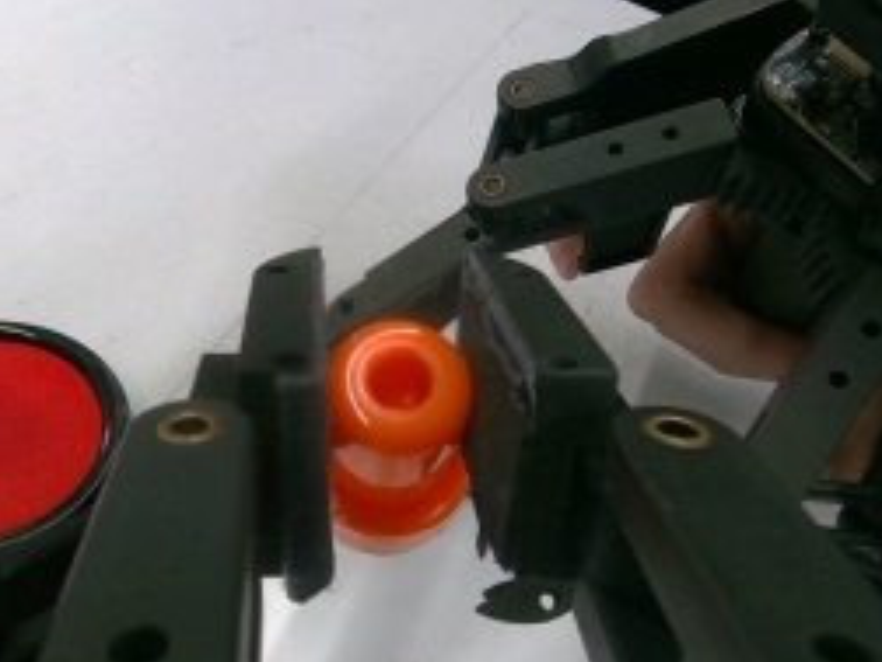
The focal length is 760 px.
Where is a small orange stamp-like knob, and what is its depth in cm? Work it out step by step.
Position in the image: (397, 369)
Opposite edges: (400, 323), (400, 548)
Size in pixels = 548 - 323 = 225 px
True size: about 3.3 cm
Distance = focal length * true size / size in pixels = 760 * 3.3 / 225 = 11.1 cm
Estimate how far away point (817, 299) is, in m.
0.141
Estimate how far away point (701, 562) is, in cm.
6.1
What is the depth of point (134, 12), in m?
0.316
